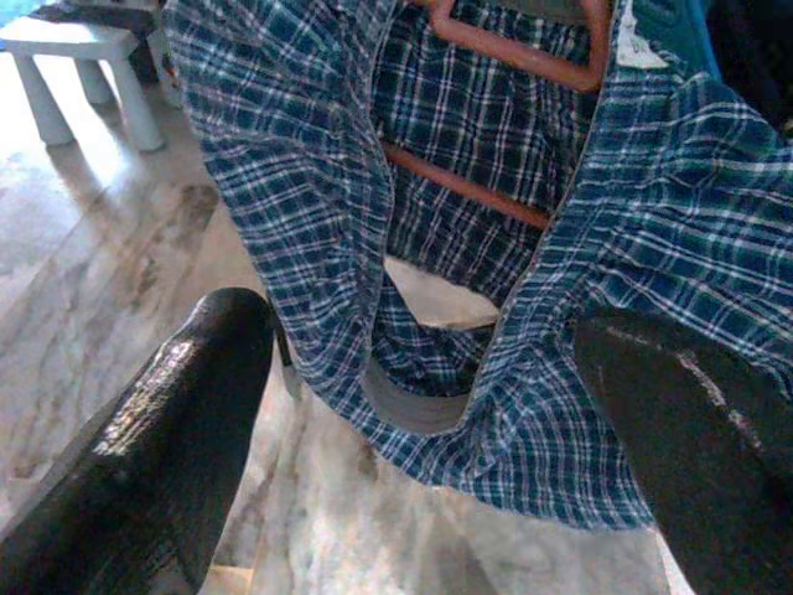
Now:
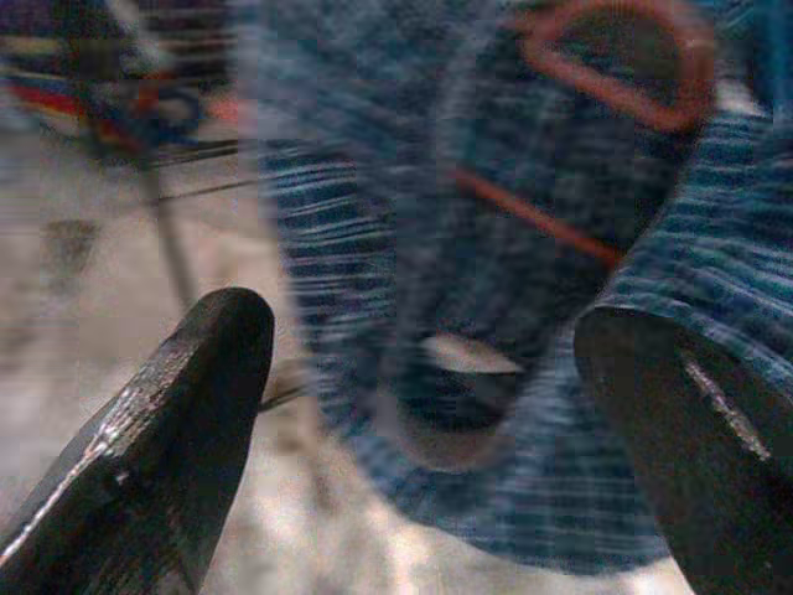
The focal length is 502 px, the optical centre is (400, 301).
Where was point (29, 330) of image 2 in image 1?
[153, 275]
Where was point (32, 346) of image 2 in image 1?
[154, 289]
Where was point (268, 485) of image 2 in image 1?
[321, 441]
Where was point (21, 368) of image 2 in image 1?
[143, 306]
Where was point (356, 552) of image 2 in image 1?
[389, 520]
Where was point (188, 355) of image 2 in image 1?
on the gripper
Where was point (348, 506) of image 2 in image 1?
[391, 476]
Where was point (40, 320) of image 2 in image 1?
[162, 268]
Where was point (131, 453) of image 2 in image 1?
on the gripper
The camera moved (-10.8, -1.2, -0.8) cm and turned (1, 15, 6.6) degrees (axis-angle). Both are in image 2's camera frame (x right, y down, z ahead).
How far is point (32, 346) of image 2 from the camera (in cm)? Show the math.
Same point in image 1: (154, 289)
Lens distortion: small
Corrected for the turn = (154, 289) rotated by (-1, -15, -6.6) degrees = (-37, 339)
Shift in x = -37 − 32 = -69 px
Pixels from centre = -37 − 400 = -437 px
Depth = (focal length × move right − pixels from centre × move ahead) / shift = (502 × (-10.8) − (-437) × (-0.8)) / (-69) = (-5421.6 − 349.6) / (-69) = -5771.2 / (-69) = 83.6 cm
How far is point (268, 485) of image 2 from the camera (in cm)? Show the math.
Same point in image 1: (321, 441)
Lens distortion: small
Corrected for the turn = (321, 441) rotated by (-1, -15, -6.6) degrees = (196, 478)
Shift in x = 196 − 268 = -72 px
Pixels from centre = 196 − 400 = -204 px
Depth = (focal length × move right − pixels from centre × move ahead) / shift = (502 × (-10.8) − (-204) × (-0.8)) / (-72) = (-5421.6 − 163.2) / (-72) = -5584.8 / (-72) = 77.6 cm
